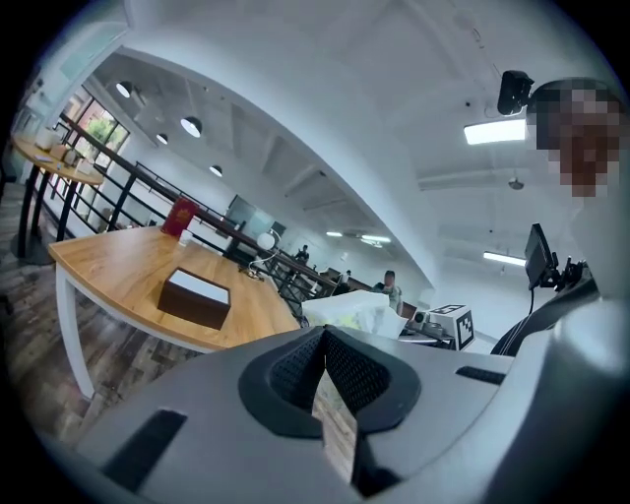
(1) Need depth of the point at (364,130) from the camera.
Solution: roughly 1.84 m
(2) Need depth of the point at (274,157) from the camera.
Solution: roughly 4.35 m
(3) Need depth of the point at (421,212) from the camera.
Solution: roughly 2.82 m
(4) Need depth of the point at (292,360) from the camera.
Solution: roughly 0.07 m
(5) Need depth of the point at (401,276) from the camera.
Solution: roughly 4.52 m
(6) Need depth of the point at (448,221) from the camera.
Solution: roughly 2.88 m
